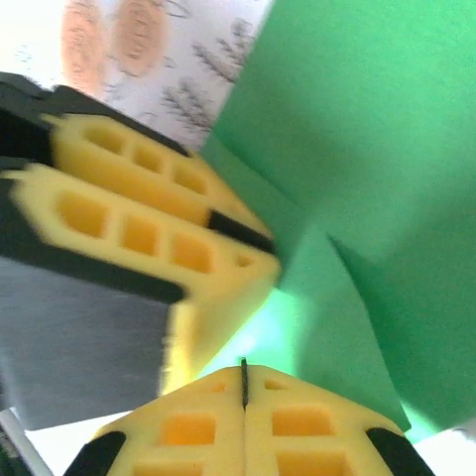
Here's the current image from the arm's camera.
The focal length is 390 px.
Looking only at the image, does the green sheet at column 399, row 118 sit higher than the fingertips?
Yes.
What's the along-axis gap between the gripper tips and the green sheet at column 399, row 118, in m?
It's 0.013 m.
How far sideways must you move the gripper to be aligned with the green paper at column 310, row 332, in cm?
Should be 1.7 cm right.
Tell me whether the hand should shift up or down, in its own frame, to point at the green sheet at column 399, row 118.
It's up in the gripper's frame.
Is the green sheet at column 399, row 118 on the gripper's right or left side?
Right, I think.
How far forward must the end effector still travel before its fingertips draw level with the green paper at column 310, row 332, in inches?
Looks like 0.3 in.
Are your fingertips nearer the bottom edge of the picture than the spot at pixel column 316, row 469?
No.
